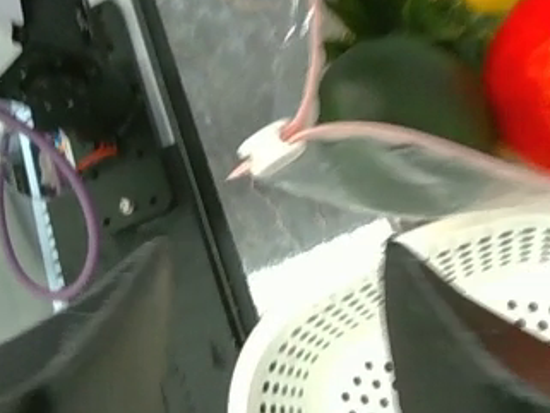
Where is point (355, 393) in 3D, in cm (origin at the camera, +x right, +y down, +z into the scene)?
(5.1, 11.7, 42.8)

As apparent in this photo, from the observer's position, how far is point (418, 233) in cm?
35.6

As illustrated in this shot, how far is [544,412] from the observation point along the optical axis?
0.060 metres

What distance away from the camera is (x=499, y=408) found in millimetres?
72

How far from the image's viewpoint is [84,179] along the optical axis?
51.5cm

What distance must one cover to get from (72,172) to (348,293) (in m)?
0.230

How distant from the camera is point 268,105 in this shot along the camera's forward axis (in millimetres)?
500

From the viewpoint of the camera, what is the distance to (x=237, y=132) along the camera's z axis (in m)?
0.502

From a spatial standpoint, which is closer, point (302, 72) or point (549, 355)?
point (549, 355)

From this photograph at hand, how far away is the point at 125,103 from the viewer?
19.77 inches

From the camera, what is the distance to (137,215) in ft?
1.629

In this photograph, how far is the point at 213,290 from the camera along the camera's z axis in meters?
0.477

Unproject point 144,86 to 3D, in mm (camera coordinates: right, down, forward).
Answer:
(-105, -97, 537)

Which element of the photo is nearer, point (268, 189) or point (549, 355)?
point (549, 355)

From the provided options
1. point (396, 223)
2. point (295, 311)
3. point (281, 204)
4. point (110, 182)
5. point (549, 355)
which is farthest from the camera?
point (110, 182)

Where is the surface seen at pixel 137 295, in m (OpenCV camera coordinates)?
(-0.024, 0.015, 0.118)

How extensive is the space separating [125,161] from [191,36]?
0.380 ft

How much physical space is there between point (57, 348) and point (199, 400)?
0.388 m

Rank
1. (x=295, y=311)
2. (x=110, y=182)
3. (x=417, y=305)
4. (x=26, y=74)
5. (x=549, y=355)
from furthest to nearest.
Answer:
1. (x=110, y=182)
2. (x=26, y=74)
3. (x=295, y=311)
4. (x=417, y=305)
5. (x=549, y=355)

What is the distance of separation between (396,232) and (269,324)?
4.82 inches

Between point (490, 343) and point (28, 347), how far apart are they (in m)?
0.062

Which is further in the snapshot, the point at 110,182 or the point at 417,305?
the point at 110,182

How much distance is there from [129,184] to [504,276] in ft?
0.897
